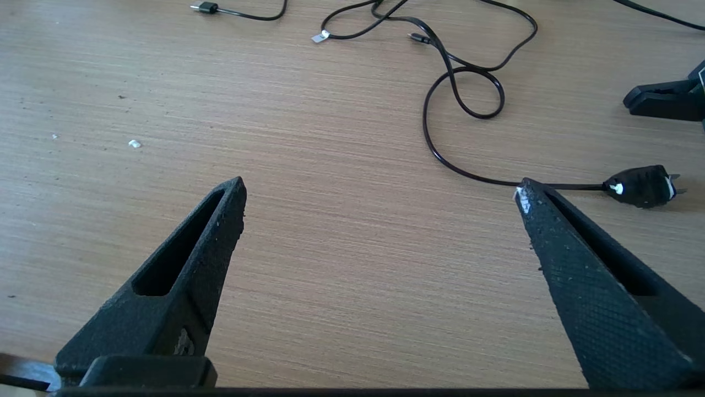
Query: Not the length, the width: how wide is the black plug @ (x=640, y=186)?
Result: 1.2 in, roughly.
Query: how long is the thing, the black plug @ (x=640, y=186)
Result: Probably 1.8 in.
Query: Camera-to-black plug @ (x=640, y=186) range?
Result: That's 10.3 in.
